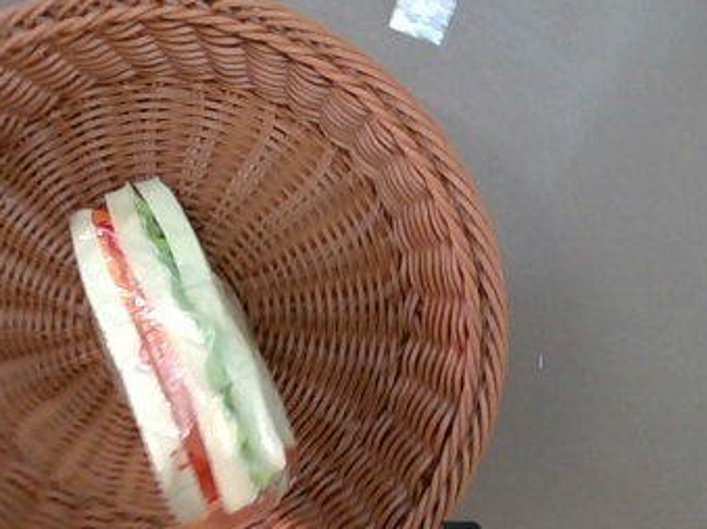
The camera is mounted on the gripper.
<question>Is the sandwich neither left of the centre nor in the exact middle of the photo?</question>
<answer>no</answer>
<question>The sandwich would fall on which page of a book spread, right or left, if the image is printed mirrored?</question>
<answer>right</answer>
